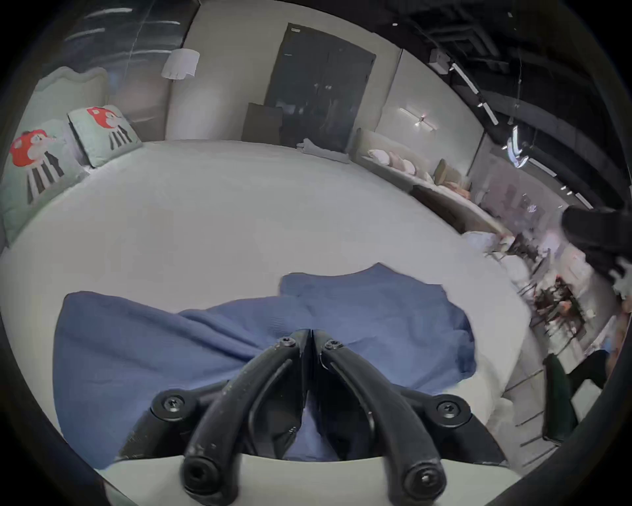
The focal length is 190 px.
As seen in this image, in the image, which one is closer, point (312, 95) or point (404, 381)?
point (404, 381)

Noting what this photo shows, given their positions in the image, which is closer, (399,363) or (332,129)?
(399,363)

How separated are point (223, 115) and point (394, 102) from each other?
2.743m

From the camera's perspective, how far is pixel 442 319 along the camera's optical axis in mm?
204

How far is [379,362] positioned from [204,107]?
2944mm

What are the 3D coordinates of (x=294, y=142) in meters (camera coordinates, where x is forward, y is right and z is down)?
(2.508, -0.337, -1.661)

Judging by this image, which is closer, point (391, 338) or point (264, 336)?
point (264, 336)

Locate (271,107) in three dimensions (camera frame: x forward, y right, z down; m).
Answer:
(1.463, -0.447, -1.443)

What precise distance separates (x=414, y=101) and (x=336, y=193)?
3684 millimetres

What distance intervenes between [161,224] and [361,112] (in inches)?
128.95

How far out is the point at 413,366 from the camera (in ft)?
0.467

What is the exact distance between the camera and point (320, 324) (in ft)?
0.519

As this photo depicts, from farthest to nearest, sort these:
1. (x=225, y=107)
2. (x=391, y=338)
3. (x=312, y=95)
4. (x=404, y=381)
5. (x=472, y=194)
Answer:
1. (x=472, y=194)
2. (x=312, y=95)
3. (x=225, y=107)
4. (x=391, y=338)
5. (x=404, y=381)

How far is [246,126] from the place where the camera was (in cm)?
146.2

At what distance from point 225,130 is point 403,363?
2861mm

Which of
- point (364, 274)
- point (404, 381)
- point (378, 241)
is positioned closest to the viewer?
point (404, 381)

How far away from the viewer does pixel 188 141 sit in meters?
0.835

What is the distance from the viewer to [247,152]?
72.0cm

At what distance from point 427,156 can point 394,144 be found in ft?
3.779

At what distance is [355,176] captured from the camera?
2.628ft

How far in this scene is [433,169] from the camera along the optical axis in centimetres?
350.3

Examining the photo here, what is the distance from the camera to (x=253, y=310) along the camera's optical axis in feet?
0.495

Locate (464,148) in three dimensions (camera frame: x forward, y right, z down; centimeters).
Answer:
(329.2, 377.6, -267.4)
